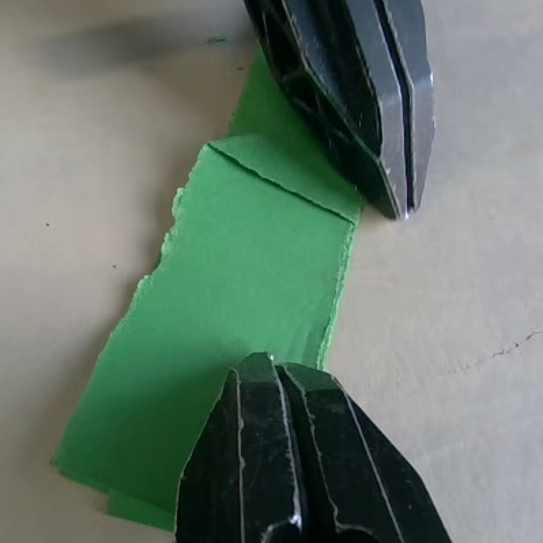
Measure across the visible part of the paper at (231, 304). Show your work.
Physical span ~ 4.0 cm
Edge pixels: (155, 268), (327, 350)
Span in the image = sqrt((327 - 155)**2 + (350 - 268)**2) = 191 px
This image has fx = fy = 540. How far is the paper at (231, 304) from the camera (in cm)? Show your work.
Distance from the camera = focal length * physical span / span in the image = 540 * 4.0 / 191 = 11.3 cm
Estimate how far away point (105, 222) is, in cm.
11.6
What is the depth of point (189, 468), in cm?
6.9
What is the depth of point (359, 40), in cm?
10.6
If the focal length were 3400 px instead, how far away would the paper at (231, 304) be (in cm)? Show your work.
Distance from the camera = focal length * physical span / span in the image = 3400 * 4.0 / 191 = 71.2 cm
